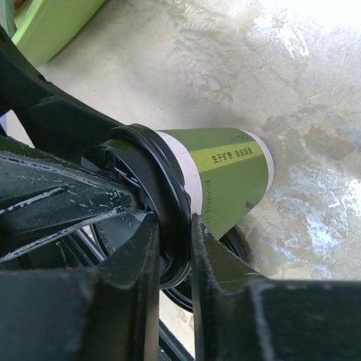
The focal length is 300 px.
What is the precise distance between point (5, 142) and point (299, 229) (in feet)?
0.639

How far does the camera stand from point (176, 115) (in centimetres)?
27.1

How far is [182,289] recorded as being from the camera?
279 millimetres

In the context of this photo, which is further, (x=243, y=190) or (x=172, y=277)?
(x=243, y=190)

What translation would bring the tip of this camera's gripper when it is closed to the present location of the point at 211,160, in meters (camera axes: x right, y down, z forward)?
(0.018, -0.031, 0.011)

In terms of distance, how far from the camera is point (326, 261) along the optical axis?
0.685 feet

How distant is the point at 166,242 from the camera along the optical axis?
5.41 inches

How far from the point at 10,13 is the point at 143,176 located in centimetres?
21.3

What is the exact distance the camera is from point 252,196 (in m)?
0.192

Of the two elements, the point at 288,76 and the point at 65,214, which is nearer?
the point at 65,214

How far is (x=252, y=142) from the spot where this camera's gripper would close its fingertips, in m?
0.086

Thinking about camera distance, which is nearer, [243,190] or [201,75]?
[243,190]

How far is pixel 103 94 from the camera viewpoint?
34.0 centimetres

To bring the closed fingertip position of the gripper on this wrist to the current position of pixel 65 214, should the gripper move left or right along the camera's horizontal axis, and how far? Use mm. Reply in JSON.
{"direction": "left", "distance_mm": 55}

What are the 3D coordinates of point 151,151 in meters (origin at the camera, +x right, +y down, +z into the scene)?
(-0.014, -0.014, 0.139)

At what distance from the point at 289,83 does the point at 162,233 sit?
0.442ft

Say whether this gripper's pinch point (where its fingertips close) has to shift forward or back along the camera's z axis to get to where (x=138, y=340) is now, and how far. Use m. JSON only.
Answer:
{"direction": "back", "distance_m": 0.075}

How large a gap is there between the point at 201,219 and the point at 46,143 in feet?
0.420

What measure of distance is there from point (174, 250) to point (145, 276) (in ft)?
0.175

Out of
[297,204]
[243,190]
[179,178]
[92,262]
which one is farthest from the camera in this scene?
[92,262]

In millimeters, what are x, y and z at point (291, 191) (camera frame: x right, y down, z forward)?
(81, 8, 215)

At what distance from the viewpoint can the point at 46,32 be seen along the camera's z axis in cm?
28.6

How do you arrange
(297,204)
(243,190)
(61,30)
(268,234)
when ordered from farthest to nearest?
(61,30), (268,234), (297,204), (243,190)

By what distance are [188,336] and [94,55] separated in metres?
0.344

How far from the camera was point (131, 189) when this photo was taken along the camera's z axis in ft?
0.469

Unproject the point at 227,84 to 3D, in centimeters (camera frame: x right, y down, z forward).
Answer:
(3.6, -7.4, 22.9)

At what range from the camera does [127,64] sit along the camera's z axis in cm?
29.9
